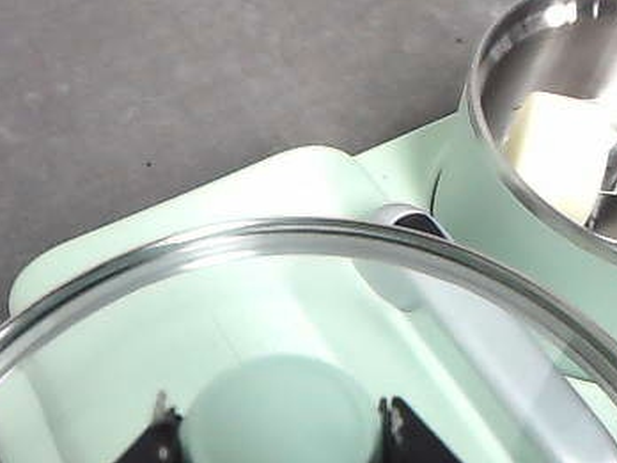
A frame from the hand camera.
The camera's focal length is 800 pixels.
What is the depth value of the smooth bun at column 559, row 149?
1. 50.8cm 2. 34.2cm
2
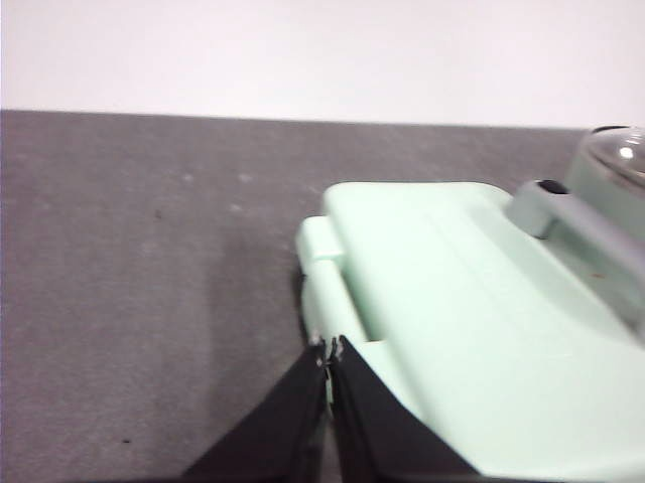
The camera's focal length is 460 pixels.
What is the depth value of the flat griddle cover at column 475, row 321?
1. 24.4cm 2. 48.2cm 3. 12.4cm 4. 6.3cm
1
